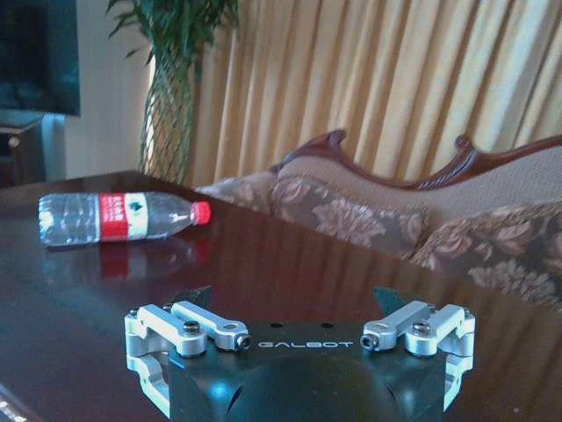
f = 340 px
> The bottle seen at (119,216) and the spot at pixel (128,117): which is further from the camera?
the spot at pixel (128,117)
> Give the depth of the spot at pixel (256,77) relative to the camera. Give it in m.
about 2.404 metres
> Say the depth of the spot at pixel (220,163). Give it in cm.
about 266.6 centimetres
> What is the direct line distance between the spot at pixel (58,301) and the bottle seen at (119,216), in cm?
about 12.6 centimetres
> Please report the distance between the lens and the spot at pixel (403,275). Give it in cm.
about 46.9 centimetres
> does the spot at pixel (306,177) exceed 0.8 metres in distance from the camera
yes
